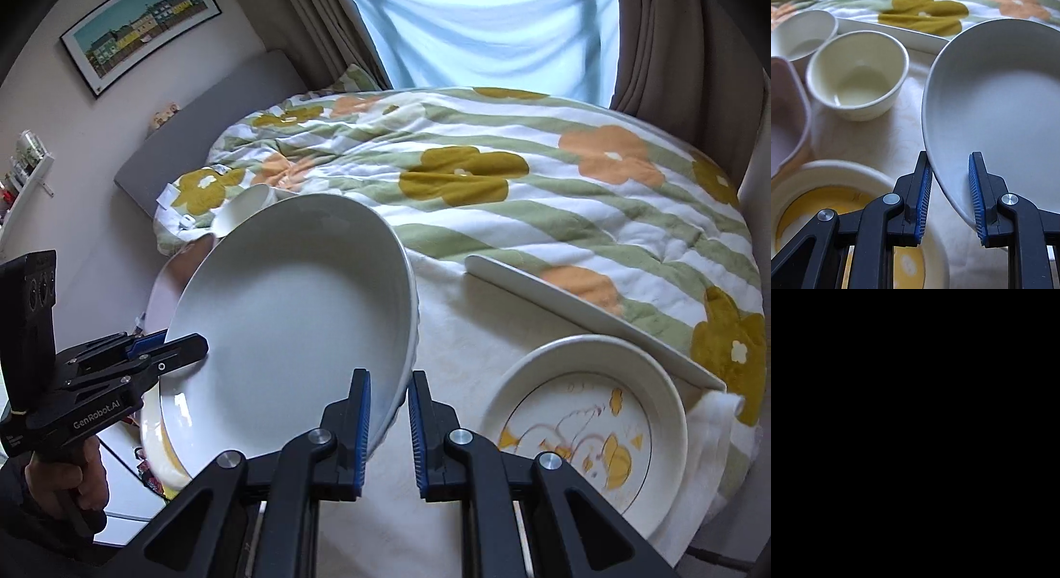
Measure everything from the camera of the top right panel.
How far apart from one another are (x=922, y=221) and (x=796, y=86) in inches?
8.62

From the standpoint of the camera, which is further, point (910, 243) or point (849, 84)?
point (849, 84)

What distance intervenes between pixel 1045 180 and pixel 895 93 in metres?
0.171

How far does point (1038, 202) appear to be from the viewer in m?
0.121

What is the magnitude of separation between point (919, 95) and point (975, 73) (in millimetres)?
165

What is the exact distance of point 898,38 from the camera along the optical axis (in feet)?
1.039

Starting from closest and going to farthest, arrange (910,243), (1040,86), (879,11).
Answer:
1. (910,243)
2. (1040,86)
3. (879,11)

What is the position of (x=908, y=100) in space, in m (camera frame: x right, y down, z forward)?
(-0.010, -0.059, 0.296)

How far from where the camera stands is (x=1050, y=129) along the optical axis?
0.134 m

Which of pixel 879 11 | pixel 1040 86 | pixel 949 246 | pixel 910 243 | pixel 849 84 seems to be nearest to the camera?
pixel 910 243

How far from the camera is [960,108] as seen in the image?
0.435 feet

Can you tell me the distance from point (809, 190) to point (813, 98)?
135mm

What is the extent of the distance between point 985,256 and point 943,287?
6.2cm

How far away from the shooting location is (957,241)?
22.4 cm

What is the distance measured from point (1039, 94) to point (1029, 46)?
0.042 meters

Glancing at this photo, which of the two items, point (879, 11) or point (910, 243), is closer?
point (910, 243)

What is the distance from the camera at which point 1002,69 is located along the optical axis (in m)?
0.146

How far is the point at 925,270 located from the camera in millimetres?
198

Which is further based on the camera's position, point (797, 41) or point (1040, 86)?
point (797, 41)

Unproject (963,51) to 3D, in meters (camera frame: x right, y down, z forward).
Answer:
(0.031, -0.062, 0.133)

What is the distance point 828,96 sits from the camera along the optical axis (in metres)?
0.263

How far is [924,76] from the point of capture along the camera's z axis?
0.309 meters

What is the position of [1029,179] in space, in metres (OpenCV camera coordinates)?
(0.071, 0.025, 0.125)
